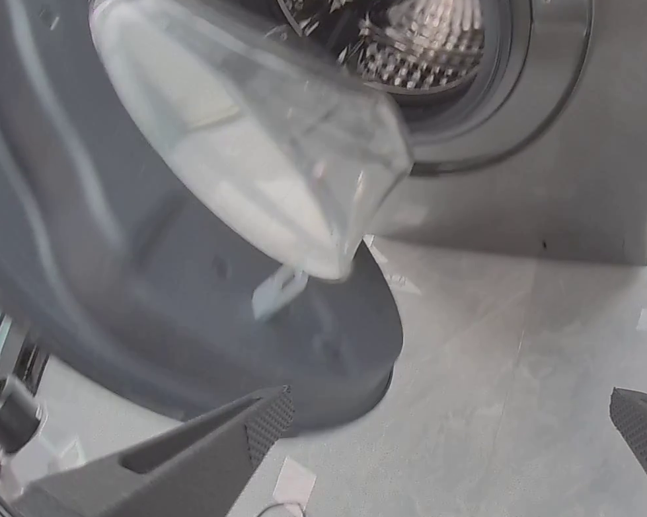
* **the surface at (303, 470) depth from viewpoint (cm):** 62.5
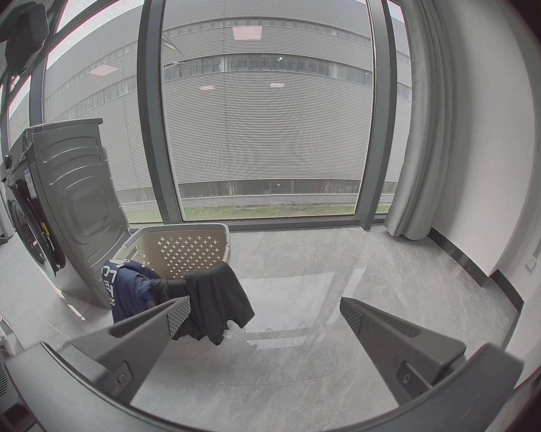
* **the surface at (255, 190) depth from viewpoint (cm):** 114.7
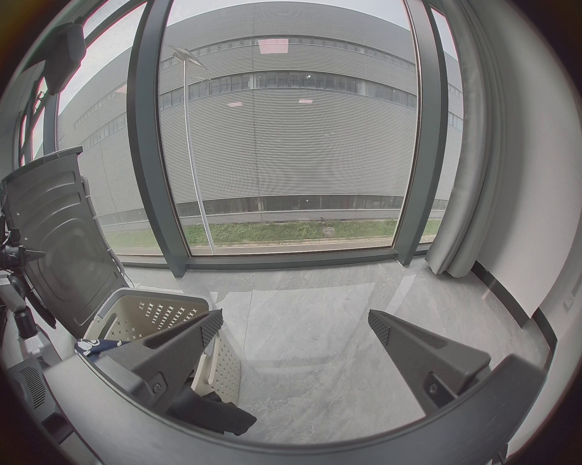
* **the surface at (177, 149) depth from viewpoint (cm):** 65.5
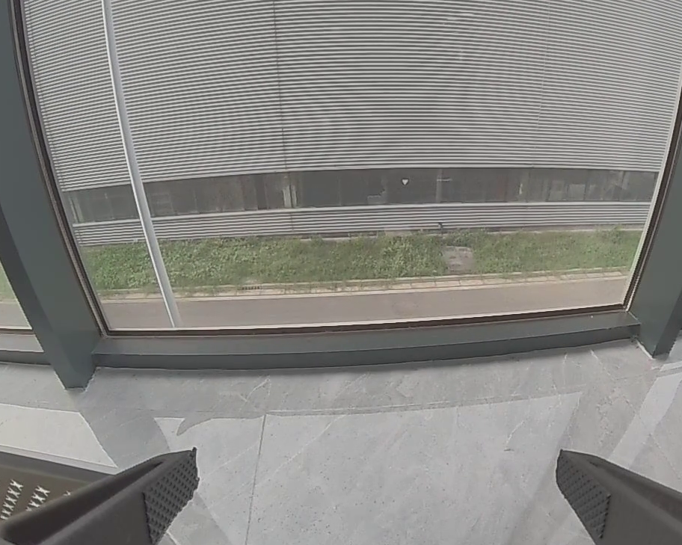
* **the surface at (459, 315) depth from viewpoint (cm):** 95.3
